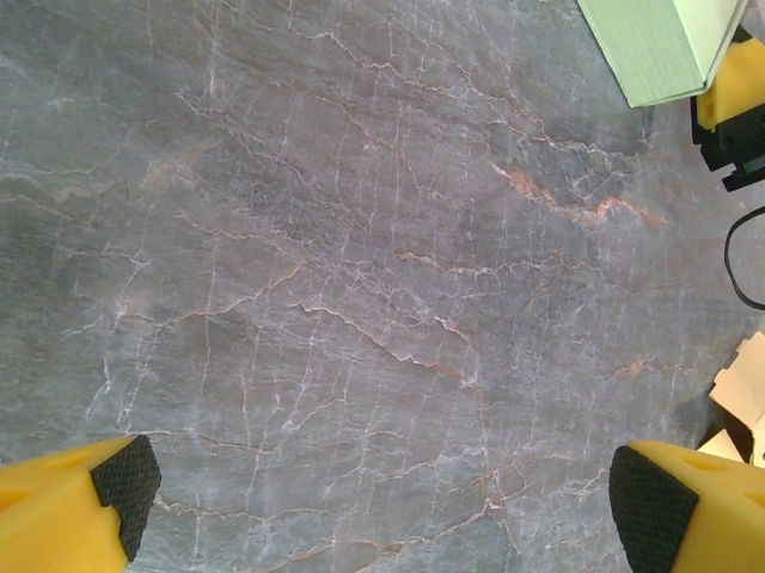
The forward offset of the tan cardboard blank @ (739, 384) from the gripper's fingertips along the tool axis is 10 inches.
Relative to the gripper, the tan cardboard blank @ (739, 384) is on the right.
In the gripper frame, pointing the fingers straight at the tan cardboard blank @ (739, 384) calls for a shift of 12 inches right and 7 inches down.
